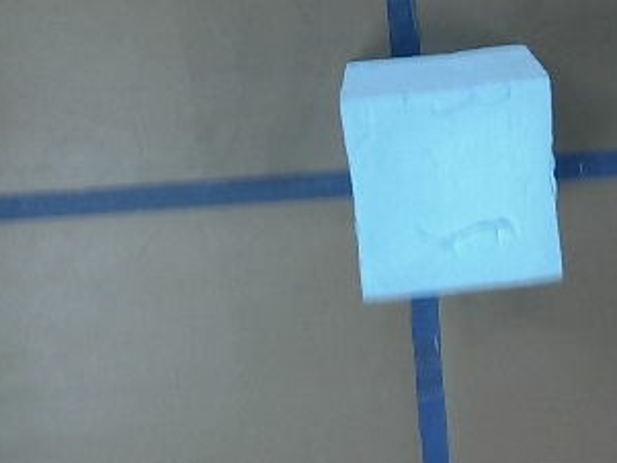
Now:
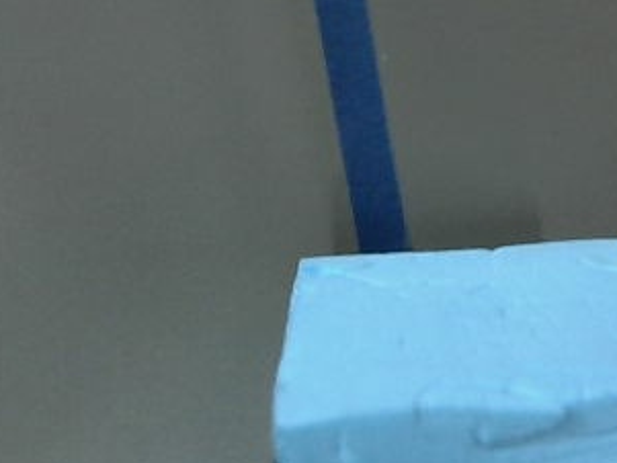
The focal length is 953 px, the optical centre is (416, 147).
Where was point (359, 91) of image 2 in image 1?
out of view
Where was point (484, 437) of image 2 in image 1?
moved
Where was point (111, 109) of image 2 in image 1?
out of view
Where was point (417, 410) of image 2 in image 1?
moved
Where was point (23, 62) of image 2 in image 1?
out of view
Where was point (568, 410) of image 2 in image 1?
moved
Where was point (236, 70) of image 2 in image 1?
out of view
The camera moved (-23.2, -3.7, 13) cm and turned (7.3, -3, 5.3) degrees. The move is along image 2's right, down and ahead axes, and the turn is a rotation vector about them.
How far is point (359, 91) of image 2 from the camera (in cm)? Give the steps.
In image 1: out of view, so can't triangulate
Depth ≈ 18.8 cm
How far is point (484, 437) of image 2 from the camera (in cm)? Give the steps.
In image 1: it moved, so can't triangulate
Depth ≈ 12.1 cm
